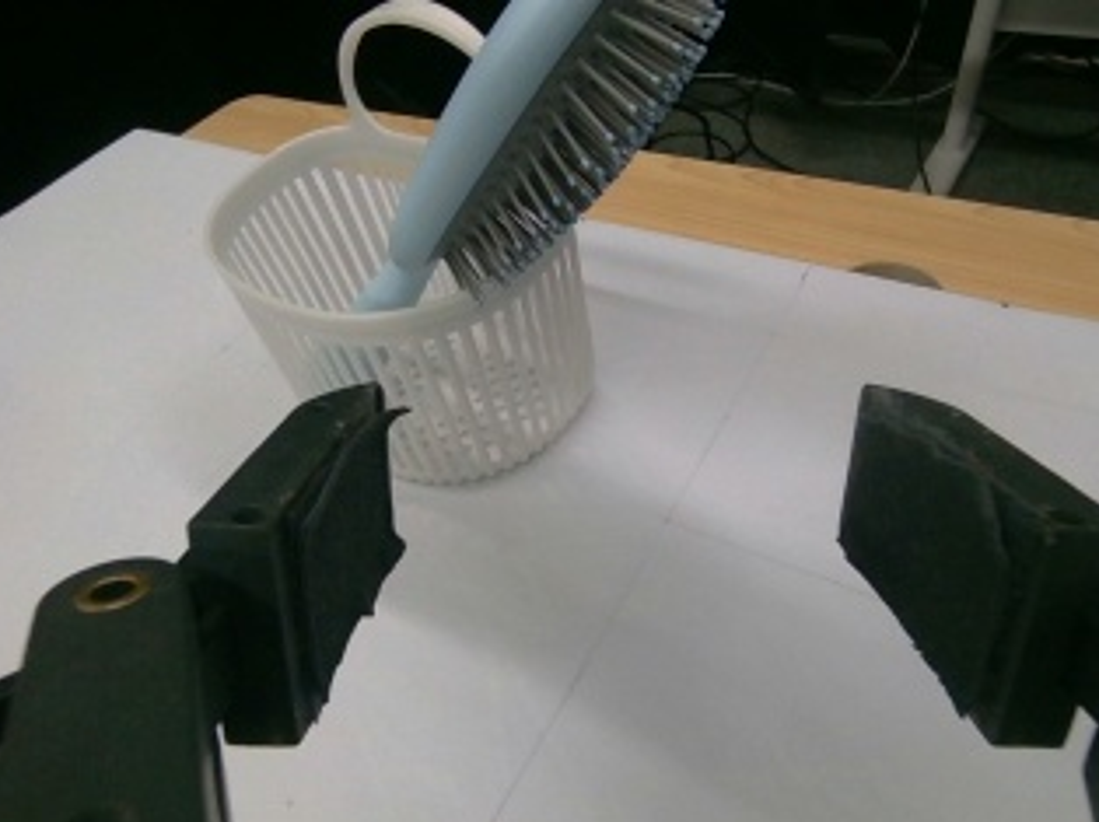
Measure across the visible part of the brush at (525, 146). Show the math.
Real span ≈ 4.1 cm
Opposite edges: (452, 100), (600, 193)
Apparent span = √((600 − 452)² + (193 − 100)²) = 175 px
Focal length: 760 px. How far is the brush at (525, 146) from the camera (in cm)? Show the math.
Distance from the camera = focal length × real span / apparent span = 760 × 4.1 / 175 = 17.8 cm
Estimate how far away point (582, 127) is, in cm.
17.8
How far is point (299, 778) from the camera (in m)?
0.23
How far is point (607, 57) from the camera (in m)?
0.17
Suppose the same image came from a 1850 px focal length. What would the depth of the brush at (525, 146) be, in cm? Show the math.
Distance from the camera = focal length × real span / apparent span = 1850 × 4.1 / 175 = 43.3 cm
